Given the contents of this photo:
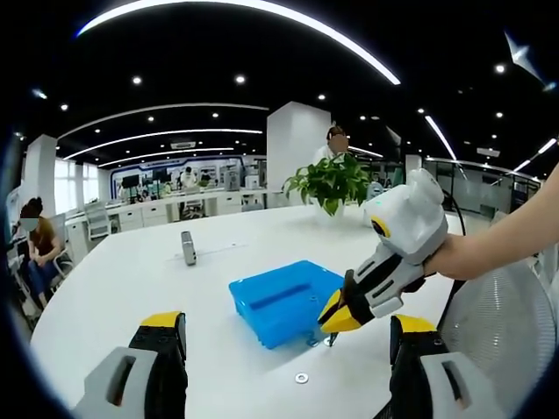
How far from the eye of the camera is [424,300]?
0.806ft

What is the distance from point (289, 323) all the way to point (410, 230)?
178 mm

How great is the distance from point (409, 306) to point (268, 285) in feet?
0.884

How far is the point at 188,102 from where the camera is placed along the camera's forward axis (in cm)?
288.8

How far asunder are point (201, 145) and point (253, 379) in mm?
5790

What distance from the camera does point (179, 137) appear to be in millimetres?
4598

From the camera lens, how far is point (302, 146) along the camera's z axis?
3.045 metres

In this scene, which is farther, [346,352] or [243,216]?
[243,216]

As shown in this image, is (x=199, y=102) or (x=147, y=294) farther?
(x=199, y=102)

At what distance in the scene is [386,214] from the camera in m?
0.145

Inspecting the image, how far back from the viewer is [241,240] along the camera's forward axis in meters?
0.648

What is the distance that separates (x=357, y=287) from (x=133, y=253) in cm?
70.4

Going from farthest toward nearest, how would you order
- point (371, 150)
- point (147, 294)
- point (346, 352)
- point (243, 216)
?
point (371, 150) → point (243, 216) → point (147, 294) → point (346, 352)

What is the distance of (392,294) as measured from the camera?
135 millimetres

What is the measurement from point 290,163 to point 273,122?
109.8 cm

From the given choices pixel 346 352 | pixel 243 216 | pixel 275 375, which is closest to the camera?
pixel 275 375

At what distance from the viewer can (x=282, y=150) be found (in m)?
3.262

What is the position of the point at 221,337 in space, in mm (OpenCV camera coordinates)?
(-89, 185, 216)

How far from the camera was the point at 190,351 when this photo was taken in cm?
17.7

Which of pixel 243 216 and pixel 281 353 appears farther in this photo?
pixel 243 216

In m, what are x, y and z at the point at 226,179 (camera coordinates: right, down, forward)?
(-0.977, -0.570, 3.319)

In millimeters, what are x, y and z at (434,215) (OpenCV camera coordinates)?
(138, 1, 122)

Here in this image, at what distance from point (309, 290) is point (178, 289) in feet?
0.917
